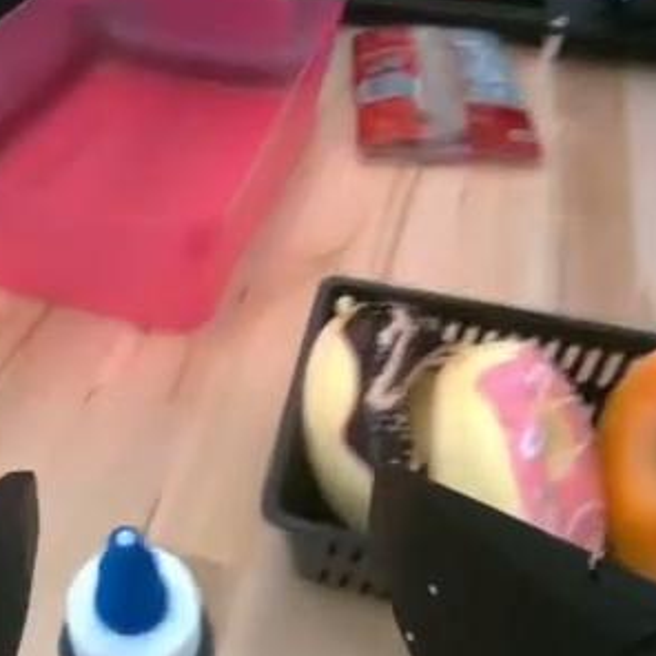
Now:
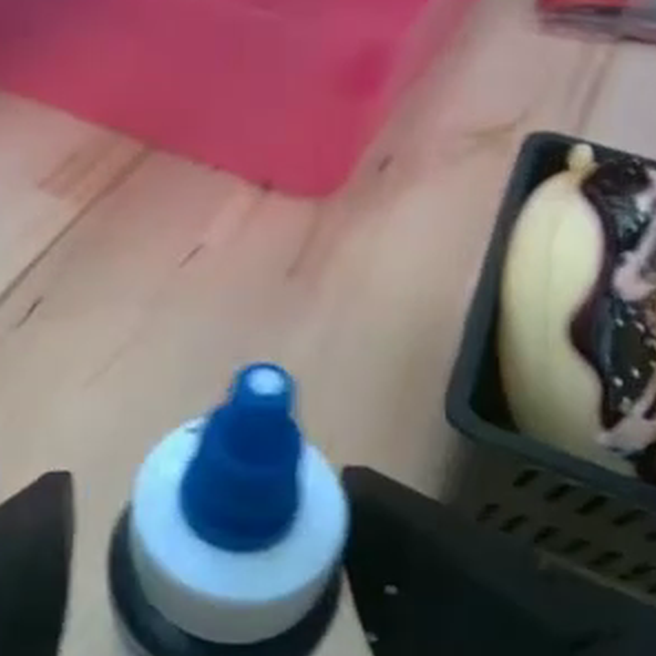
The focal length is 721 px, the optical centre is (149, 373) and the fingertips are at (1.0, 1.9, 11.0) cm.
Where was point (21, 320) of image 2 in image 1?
out of view
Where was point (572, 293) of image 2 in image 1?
[342, 411]
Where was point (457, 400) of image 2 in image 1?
[270, 504]
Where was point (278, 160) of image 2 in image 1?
[149, 311]
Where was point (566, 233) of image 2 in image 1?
[333, 367]
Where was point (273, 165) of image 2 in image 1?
[146, 314]
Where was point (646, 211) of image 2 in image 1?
[387, 343]
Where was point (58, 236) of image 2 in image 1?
out of view
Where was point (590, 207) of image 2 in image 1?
[349, 344]
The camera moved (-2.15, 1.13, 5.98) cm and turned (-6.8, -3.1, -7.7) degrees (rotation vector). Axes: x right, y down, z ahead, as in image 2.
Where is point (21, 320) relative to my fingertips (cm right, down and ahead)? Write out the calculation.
In image 1: out of view, so can't triangulate
Depth by eye ~ 23.3 cm
Right of the camera = (x - centre x) * depth / focal length = (21 - 149) * 23.3 / 721 = -4.1 cm
Down from the camera = (y - centre y) * depth / focal length = (320 - 373) * 23.3 / 721 = -1.7 cm
From the fingertips = (right, down, depth) - fingertips = (-4.1, -1.7, 23.3) - (1.0, 1.9, 11.0) = (-5.1, -3.6, 12.3) cm
If I closed now, would that point be between the fingertips? no
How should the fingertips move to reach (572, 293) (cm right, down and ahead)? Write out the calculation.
In image 1: (342, 411)
Lens distortion: small
With the camera's turn undone = (342, 411) rotated by (6.8, 3.1, 7.7) degrees = (383, 354)
Disparity in x = 383 - 572 = -189 px
Pixels from centre = 383 - 149 = 234 px
Depth = (focal length * move right - pixels from centre * move ahead) / disparity = (721 * (-2.15) - 234 * 5.98) / (-189) = (-1550.15 - 1399.32) / (-189) = -2949.47 / (-189) = 15.6 cm
Right of the camera ~ 9.3 cm
Down from the camera ~ -1.7 cm
From the fingertips = (right, down, depth) - fingertips = (9.3, -1.7, 15.6) - (1.0, 1.9, 11.0) = (8.3, -3.6, 4.6) cm
If I closed now, would that point be between the fingertips? no
